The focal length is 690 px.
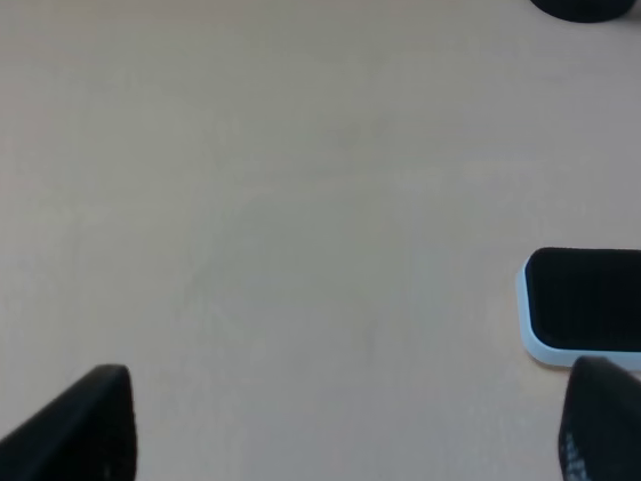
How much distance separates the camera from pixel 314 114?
1.466ft

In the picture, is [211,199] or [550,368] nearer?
[550,368]

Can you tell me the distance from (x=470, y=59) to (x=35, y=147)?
11.31 inches

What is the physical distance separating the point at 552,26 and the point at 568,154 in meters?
0.110

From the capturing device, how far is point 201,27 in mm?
491

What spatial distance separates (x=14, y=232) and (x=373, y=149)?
0.219 metres

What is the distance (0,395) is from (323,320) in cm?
16.9

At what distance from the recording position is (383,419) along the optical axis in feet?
1.130

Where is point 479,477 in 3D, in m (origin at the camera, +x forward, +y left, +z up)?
(0.329, -0.074, -0.110)

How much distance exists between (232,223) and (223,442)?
0.127 m

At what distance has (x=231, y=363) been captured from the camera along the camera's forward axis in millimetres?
362

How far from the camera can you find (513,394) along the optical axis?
1.145 feet

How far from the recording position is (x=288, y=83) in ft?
1.513

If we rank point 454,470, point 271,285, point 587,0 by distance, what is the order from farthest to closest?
point 587,0 > point 271,285 > point 454,470

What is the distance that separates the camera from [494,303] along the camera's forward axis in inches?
14.77

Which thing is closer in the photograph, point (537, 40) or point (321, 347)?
point (321, 347)

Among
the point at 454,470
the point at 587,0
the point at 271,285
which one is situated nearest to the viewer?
the point at 454,470

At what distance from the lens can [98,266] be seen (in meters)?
0.394

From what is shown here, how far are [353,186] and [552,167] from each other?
12.0 centimetres

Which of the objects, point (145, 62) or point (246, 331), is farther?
point (145, 62)

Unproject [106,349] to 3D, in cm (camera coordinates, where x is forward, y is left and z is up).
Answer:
(36.8, 11.2, -5.7)

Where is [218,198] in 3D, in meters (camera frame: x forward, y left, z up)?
(0.416, 0.061, 0.025)

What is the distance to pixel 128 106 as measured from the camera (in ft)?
1.493
